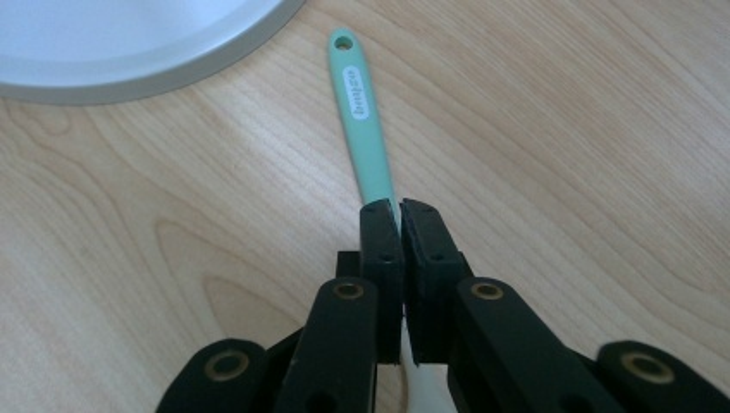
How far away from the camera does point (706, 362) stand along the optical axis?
0.459ft

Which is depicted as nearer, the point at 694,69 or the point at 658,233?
the point at 658,233

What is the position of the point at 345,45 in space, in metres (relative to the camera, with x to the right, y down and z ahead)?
(-0.008, -0.071, 0.164)

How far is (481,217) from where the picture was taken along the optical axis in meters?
0.15

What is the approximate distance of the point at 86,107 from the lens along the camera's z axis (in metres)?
0.15

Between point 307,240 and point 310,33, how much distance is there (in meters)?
0.09

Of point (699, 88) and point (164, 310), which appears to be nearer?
point (164, 310)

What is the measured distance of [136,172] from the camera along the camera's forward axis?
0.471ft

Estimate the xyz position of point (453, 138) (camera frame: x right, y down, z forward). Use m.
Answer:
(0.038, -0.029, 0.156)

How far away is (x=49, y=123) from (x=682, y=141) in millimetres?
265

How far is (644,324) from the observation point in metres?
0.14

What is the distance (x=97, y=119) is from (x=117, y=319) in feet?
0.26

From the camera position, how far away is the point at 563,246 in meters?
0.15

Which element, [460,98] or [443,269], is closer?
[443,269]

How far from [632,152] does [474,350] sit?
0.15 m

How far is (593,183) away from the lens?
0.15 meters

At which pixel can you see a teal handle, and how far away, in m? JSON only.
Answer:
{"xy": [362, 112], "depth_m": 0.150}

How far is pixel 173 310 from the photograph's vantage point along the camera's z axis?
132 mm
